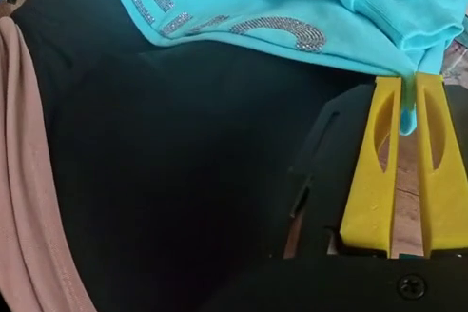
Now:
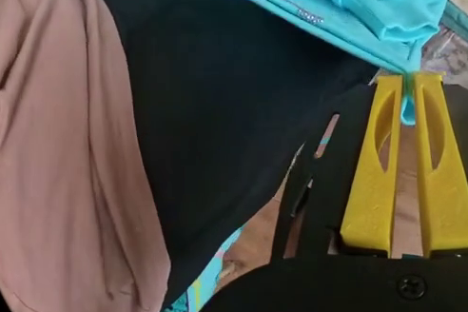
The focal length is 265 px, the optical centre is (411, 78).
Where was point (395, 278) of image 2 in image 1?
on the gripper
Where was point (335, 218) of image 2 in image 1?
on the gripper
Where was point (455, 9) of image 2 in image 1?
out of view
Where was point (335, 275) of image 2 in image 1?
on the gripper
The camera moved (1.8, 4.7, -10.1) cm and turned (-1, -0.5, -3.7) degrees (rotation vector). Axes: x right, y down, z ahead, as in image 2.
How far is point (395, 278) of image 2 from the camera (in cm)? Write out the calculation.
In image 1: it moves with the camera, so can't triangulate
Estimated depth ≈ 4.6 cm
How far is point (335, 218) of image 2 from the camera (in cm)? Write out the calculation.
In image 1: it moves with the camera, so can't triangulate
Estimated depth ≈ 6.2 cm
